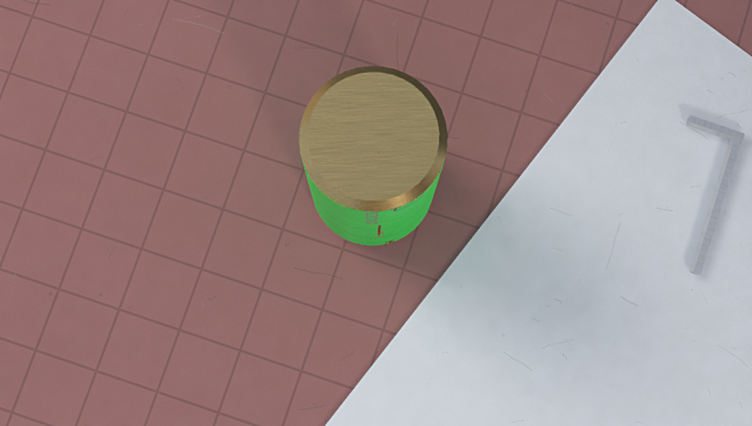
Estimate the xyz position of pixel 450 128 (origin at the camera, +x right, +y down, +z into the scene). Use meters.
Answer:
(0.041, -0.047, 0.627)

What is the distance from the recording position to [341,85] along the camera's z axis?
0.505 m

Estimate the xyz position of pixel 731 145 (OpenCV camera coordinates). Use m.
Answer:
(0.193, -0.037, 0.620)

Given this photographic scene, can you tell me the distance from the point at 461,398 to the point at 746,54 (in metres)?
0.248

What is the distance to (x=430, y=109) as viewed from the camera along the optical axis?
503 mm

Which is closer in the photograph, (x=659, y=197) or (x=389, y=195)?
(x=389, y=195)

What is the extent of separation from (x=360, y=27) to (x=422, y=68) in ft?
0.137

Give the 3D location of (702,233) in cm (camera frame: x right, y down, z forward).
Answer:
(17.6, 1.1, 61.3)

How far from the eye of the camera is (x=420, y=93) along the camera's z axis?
504 mm

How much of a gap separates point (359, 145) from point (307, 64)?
0.146 metres

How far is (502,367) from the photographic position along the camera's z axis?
0.605 m

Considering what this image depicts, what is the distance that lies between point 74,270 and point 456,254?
206 millimetres

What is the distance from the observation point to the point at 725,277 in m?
0.613

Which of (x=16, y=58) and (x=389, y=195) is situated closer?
(x=389, y=195)

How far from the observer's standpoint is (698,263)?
609 millimetres

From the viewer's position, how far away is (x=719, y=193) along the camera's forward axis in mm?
615

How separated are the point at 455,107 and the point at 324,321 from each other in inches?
5.43

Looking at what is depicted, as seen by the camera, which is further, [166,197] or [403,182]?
[166,197]

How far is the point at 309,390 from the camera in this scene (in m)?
0.604

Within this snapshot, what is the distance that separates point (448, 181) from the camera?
622mm

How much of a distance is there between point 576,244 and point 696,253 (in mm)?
64
